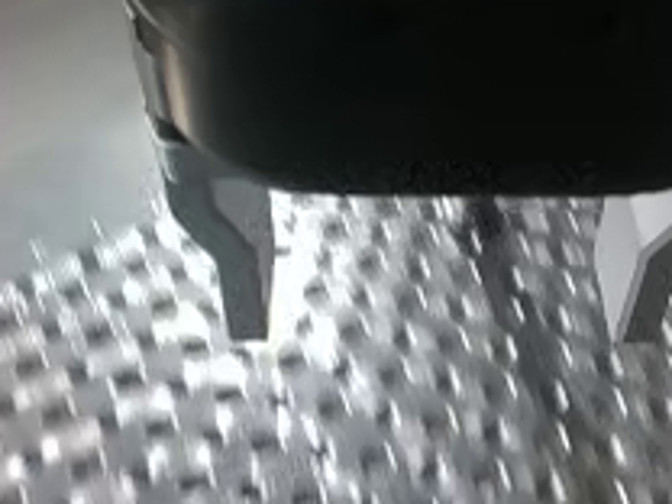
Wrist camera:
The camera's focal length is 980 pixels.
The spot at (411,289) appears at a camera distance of 29 centimeters.
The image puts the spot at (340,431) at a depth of 25 centimeters.
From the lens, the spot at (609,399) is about 26 centimeters away.
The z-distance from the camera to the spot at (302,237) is 31 centimeters.
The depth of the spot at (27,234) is 32 centimeters.
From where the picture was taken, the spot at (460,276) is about 30 centimeters away.
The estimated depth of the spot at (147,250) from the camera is 31 centimeters.
